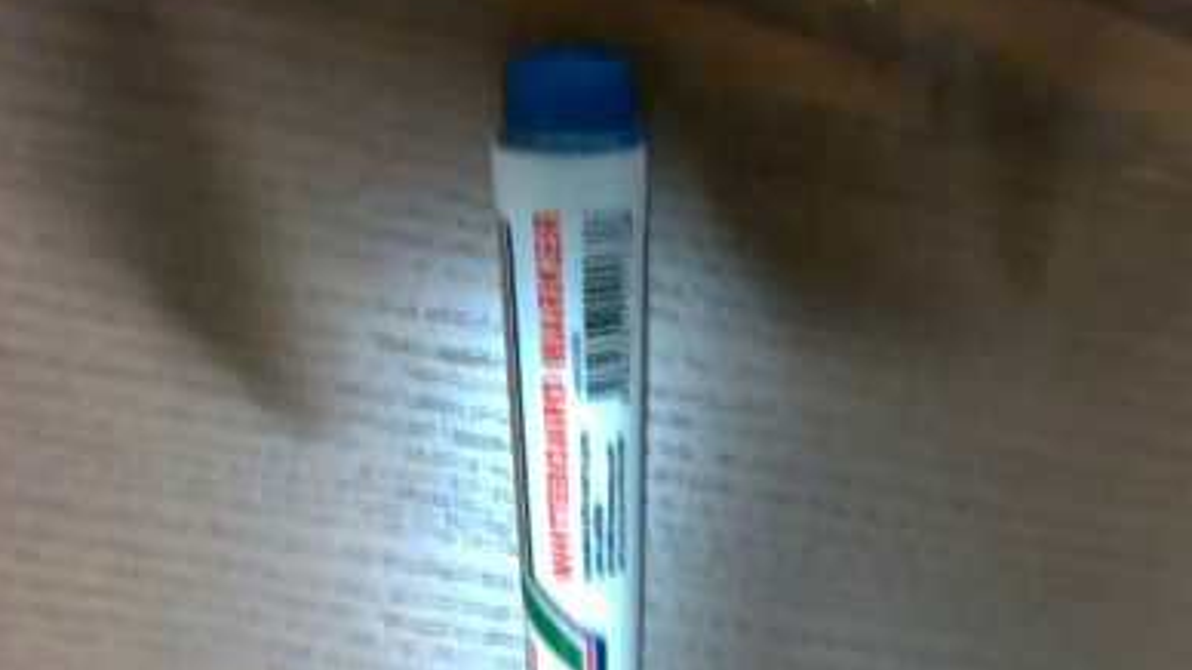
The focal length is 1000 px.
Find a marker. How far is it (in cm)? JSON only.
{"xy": [569, 155], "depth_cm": 9.8}
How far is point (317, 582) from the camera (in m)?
0.139
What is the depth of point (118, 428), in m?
0.129
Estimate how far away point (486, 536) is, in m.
0.136
